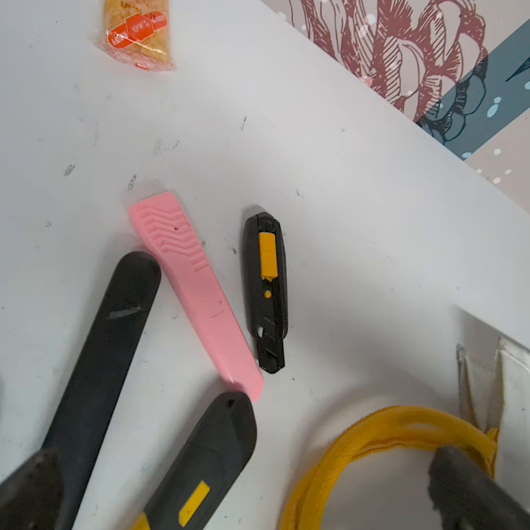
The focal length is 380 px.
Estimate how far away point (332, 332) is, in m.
0.301
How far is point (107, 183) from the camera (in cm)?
25.7
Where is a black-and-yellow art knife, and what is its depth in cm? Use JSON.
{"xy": [195, 482], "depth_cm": 20.2}
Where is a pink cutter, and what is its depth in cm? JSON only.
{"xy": [195, 282], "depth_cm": 24.9}
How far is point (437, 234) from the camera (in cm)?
40.1
